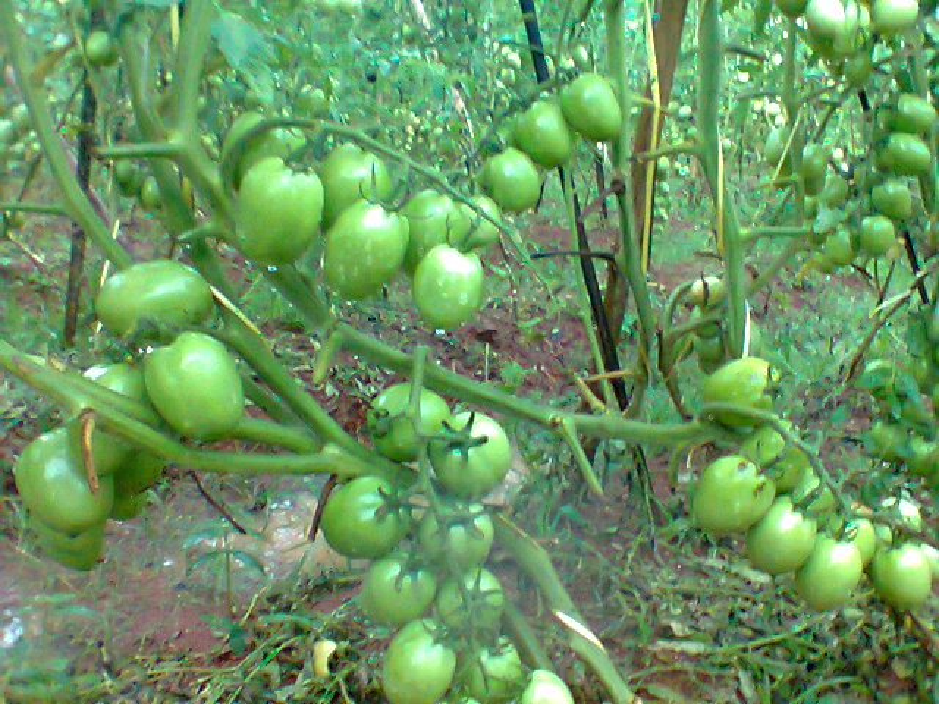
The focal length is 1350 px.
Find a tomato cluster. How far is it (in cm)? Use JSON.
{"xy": [150, 383], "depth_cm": 65.3}
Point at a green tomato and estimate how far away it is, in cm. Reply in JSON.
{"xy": [153, 297], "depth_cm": 67.3}
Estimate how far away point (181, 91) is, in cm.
69.8
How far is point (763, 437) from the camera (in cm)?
78.5
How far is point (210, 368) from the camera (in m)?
0.649
